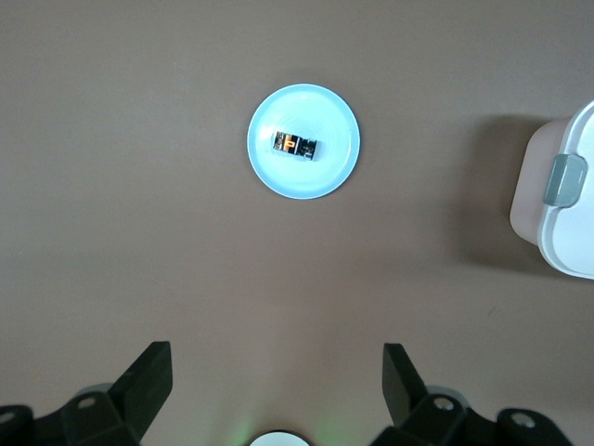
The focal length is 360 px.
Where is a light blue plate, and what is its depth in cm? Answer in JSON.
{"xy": [306, 111], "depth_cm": 59.3}
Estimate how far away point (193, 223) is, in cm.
64.8
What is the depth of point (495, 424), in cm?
10.1
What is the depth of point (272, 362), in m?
0.690
